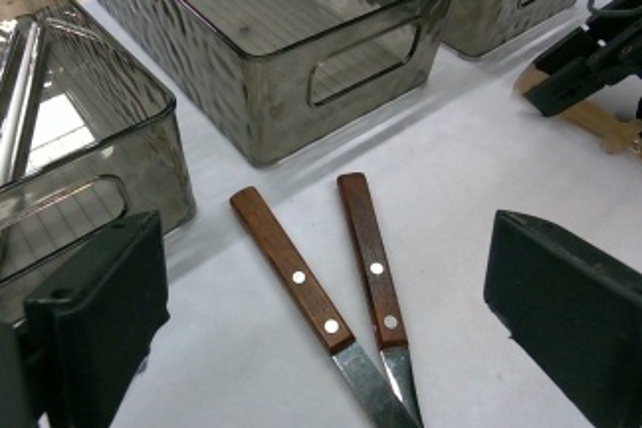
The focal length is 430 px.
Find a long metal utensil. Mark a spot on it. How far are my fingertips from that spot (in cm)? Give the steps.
Where the fingertips would meet: at (332, 229), depth ≈ 11.2 cm
Long metal utensil: at (387, 413), depth ≈ 16.8 cm
Forward = object depth - fingertip depth = 16.8 - 11.2 = 5.6 cm
Right of the fingertips ≈ 2.7 cm
Down from the fingertips ≈ 7.6 cm
Straight-line distance = √(forward² + right² + down²) = √(5.6² + 2.7² + 7.6²) = 9.8 cm
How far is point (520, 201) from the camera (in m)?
0.241
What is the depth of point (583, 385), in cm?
7.2
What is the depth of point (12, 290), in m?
0.175
